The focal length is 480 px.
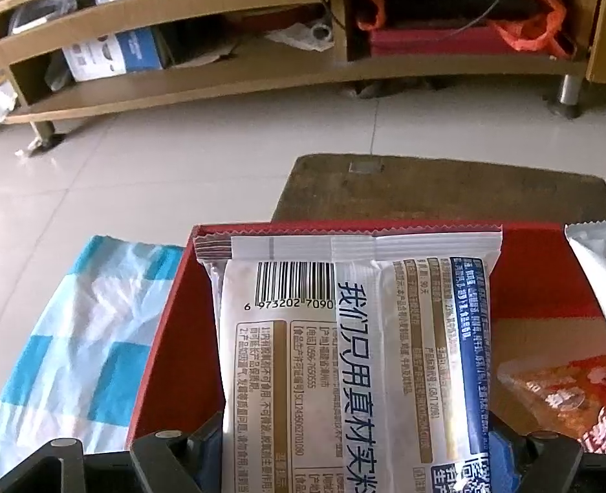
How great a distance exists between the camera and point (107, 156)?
36.68 inches

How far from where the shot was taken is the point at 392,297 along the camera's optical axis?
0.14m

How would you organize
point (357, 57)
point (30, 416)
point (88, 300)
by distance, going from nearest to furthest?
point (30, 416), point (88, 300), point (357, 57)

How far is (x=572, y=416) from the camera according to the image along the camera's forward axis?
0.19 meters

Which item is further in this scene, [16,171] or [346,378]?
[16,171]

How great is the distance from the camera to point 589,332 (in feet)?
0.81

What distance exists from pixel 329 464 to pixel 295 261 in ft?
0.19

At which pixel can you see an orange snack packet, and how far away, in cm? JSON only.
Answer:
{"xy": [576, 400], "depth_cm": 19.2}

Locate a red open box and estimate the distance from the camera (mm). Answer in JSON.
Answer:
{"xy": [156, 354], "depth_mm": 202}

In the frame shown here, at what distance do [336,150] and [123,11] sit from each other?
440mm

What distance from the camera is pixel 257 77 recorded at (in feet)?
2.59

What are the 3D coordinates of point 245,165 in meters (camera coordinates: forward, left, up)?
(0.825, 0.100, 0.139)

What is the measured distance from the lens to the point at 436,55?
72.3cm

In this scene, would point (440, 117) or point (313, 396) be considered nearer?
point (313, 396)

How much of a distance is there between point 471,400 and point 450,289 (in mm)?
34

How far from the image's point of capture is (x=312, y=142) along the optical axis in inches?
32.83

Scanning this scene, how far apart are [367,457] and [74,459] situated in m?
0.07

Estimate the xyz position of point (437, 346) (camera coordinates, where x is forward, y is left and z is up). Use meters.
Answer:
(0.130, -0.038, -0.028)

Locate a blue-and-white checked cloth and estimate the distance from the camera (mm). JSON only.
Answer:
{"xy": [64, 341], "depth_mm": 302}

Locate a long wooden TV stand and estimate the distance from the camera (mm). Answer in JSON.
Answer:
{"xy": [336, 56], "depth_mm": 764}

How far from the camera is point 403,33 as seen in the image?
71.0 centimetres
